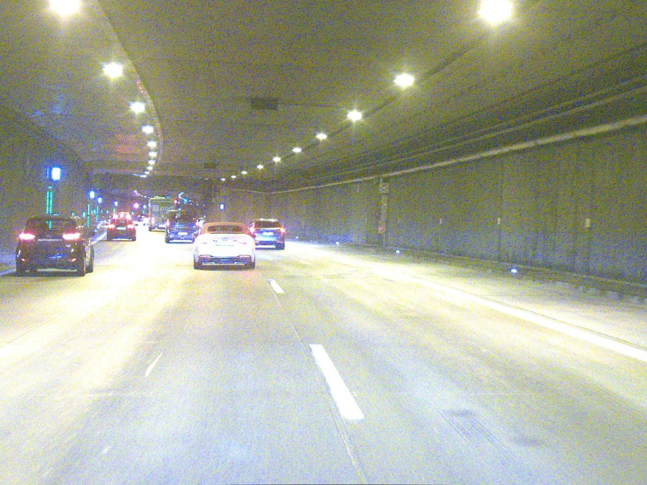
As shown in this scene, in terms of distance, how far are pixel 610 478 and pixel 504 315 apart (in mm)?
13336

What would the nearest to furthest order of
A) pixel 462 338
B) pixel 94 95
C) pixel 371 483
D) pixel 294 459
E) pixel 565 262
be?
pixel 371 483 → pixel 294 459 → pixel 462 338 → pixel 565 262 → pixel 94 95

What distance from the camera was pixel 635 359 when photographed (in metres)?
14.9

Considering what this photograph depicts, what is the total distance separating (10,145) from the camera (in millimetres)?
46876

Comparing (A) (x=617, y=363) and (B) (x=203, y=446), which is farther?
(A) (x=617, y=363)

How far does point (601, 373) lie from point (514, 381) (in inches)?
48.6

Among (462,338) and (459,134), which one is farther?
(459,134)

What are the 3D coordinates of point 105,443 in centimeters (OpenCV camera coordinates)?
(-144, 132, 914)

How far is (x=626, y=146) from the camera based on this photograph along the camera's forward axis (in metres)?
30.7

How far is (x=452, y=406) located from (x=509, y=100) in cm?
2853

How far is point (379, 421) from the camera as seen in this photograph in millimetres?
10321

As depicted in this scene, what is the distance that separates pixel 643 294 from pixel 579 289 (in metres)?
3.71

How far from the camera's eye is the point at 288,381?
12644 millimetres

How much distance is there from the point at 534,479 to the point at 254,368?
611 cm

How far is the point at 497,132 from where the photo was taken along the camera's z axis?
1716 inches

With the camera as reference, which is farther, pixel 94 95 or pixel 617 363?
pixel 94 95

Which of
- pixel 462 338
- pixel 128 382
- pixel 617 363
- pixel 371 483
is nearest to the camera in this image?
pixel 371 483

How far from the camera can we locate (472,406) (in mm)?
11053

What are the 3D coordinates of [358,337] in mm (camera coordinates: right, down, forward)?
(440, 1186, 17403)

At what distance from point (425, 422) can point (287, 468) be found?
84.2 inches

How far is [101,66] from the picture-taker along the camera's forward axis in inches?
1360

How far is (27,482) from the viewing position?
7826mm

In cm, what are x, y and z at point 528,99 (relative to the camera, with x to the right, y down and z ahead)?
(543, -376, 3666)
